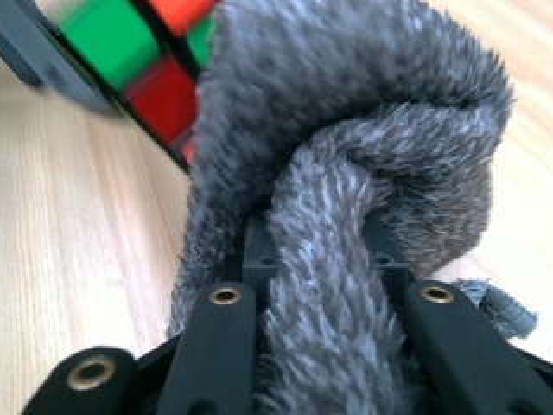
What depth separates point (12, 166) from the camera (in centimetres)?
22.3

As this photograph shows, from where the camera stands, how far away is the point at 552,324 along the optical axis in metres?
0.161

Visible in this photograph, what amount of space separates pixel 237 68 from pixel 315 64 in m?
0.016

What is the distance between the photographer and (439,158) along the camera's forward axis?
0.298 feet

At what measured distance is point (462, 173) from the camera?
3.78 inches

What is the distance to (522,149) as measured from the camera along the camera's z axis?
21.4cm

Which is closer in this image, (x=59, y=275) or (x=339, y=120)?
(x=339, y=120)

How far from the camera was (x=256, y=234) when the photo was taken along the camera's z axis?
0.087 meters

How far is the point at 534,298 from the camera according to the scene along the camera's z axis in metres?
0.167

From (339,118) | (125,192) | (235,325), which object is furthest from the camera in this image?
(125,192)

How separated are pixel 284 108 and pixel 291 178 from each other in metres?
0.016

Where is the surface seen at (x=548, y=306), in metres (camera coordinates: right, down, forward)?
(0.120, 0.044, 0.165)

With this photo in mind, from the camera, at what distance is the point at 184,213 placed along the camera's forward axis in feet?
0.665

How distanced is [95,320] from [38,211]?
77 millimetres

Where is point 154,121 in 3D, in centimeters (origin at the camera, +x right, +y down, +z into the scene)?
(-3.9, -2.7, 12.0)

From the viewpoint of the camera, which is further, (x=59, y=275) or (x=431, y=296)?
(x=59, y=275)

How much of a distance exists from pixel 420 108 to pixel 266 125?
3.7 centimetres
